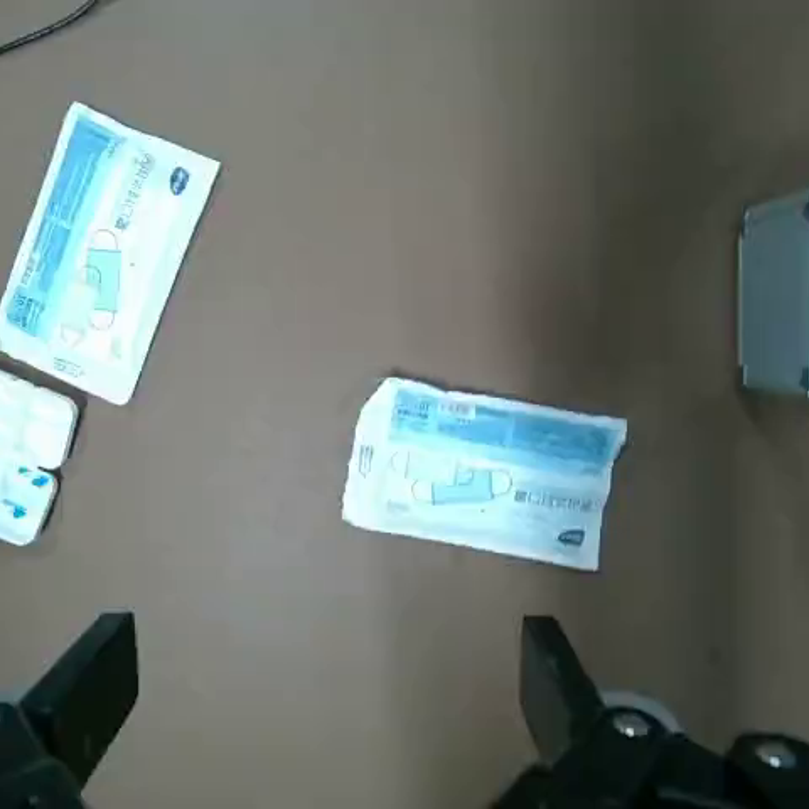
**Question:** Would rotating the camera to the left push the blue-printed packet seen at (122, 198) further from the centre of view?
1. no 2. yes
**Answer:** 1

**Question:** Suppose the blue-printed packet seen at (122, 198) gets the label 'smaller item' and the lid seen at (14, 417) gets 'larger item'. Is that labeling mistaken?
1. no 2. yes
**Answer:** 2

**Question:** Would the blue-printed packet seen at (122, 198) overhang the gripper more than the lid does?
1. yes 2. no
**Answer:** 1

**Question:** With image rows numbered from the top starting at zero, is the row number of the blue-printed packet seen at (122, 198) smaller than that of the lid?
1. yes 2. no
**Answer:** 1

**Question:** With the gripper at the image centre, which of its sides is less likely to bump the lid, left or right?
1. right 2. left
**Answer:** 1

